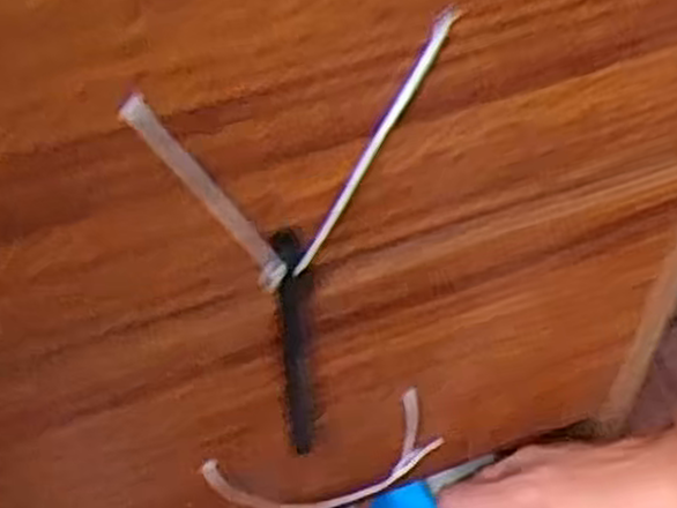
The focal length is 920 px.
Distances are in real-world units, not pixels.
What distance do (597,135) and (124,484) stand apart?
0.762 ft

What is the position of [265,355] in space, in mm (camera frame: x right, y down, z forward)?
(-28, 39, 351)

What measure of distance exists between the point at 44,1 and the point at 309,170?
0.338 feet

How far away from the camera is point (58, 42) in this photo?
22.3 cm

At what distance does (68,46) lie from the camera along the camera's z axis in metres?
0.226

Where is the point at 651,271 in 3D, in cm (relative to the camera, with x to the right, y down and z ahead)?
(14.1, 0.8, 42.5)

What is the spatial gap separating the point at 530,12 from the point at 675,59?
0.238 feet

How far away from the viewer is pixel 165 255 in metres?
0.293

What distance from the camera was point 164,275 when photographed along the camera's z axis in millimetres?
299

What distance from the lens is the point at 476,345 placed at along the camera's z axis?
413 mm

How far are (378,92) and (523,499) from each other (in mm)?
259

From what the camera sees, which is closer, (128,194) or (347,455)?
(128,194)

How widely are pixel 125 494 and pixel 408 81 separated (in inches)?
8.46

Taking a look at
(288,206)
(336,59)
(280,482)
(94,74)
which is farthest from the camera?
(280,482)

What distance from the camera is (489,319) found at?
401 millimetres

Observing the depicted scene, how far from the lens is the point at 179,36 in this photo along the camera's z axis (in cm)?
23.8

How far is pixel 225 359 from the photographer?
13.54 inches

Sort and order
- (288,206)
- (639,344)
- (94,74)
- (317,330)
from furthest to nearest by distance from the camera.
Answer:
1. (639,344)
2. (317,330)
3. (288,206)
4. (94,74)

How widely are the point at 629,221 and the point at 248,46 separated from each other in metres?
0.204

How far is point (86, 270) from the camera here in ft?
0.928

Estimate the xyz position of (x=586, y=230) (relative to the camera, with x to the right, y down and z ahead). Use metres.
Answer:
(0.100, -0.009, 0.381)

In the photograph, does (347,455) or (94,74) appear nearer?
(94,74)

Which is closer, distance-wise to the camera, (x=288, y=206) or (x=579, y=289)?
(x=288, y=206)
